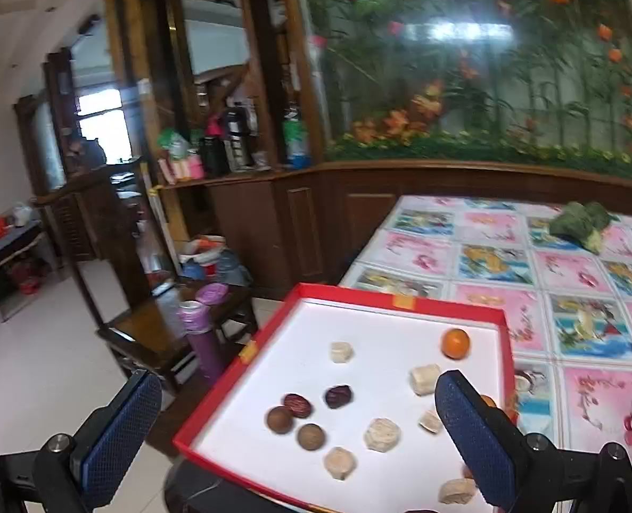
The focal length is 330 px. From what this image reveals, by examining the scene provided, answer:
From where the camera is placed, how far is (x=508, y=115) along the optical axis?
119.2 cm

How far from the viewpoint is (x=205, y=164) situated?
5.540 ft

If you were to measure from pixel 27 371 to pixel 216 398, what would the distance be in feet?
7.297

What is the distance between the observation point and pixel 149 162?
195.3 cm

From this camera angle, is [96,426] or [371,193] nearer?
[96,426]

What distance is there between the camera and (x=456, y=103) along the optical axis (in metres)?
1.266

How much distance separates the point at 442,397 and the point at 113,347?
1.047 metres

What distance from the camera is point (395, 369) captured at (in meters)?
0.311

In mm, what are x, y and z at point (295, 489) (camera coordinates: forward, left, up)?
(204, 14, -177)

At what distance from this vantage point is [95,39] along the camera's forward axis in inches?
89.46

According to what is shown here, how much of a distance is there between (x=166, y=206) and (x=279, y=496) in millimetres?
2179

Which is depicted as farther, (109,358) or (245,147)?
(245,147)

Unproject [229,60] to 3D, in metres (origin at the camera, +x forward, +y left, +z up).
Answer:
(4.580, 1.369, 3.240)

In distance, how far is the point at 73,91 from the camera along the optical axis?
98.68 inches

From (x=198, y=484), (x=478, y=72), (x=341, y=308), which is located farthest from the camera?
(x=478, y=72)

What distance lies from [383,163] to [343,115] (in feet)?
1.070

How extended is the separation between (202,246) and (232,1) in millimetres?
3736

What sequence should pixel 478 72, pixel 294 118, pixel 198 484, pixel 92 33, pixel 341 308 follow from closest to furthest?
pixel 198 484
pixel 341 308
pixel 478 72
pixel 294 118
pixel 92 33

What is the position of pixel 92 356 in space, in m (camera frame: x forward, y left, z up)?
(1.555, 1.324, -0.577)

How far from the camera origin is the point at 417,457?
0.715 ft

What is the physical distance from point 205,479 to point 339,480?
109mm

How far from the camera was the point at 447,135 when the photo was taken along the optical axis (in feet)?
4.481
